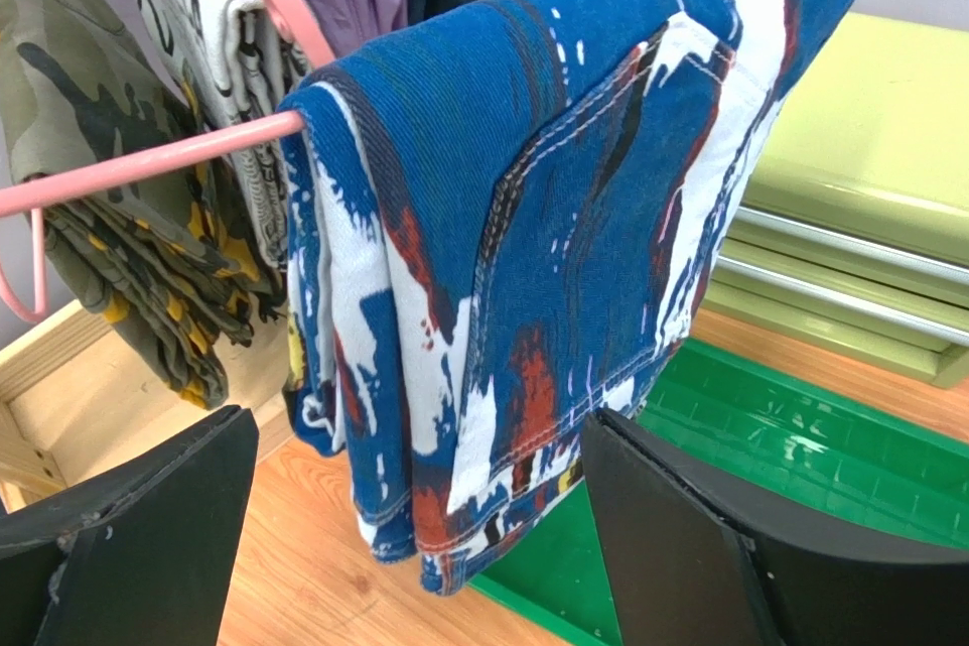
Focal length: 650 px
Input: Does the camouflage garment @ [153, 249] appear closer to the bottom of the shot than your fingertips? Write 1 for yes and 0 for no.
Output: 0
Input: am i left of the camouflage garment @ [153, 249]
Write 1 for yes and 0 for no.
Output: 0
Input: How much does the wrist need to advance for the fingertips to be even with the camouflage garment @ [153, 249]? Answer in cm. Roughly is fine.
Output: 20
